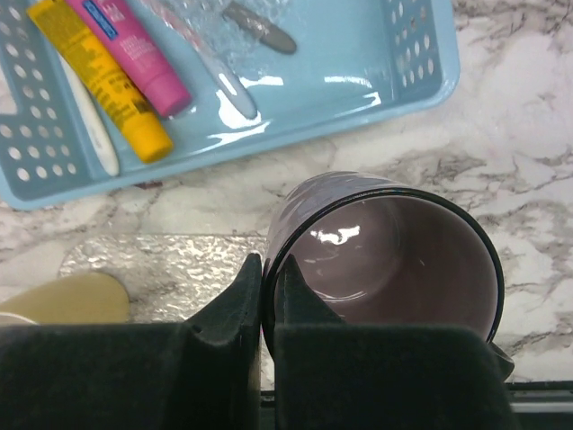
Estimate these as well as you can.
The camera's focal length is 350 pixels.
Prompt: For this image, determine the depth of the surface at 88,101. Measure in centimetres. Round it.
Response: 29 centimeters.

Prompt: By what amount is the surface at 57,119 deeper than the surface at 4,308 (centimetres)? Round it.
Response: 6 centimeters.

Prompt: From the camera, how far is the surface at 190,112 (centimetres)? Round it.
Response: 29 centimeters.

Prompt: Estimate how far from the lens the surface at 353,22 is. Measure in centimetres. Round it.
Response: 27 centimeters.

